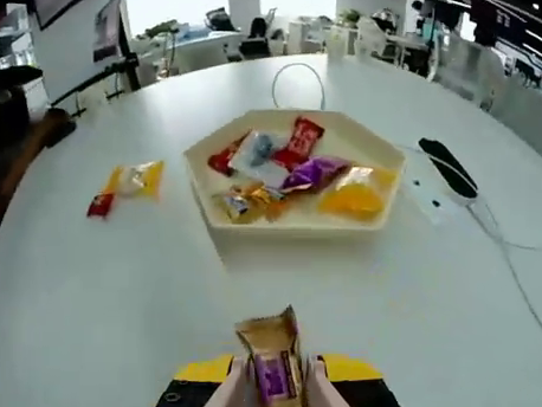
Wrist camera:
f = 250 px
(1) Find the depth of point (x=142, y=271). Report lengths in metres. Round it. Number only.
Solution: 0.18
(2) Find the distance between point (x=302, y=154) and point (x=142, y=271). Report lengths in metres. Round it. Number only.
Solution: 0.18
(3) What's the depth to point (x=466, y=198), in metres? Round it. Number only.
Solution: 0.22
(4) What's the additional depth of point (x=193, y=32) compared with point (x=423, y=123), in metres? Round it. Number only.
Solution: 1.55
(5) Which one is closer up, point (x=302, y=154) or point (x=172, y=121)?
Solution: point (x=302, y=154)
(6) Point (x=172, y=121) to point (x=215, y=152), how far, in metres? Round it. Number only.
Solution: 0.18
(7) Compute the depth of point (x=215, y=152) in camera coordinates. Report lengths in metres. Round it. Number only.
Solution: 0.27
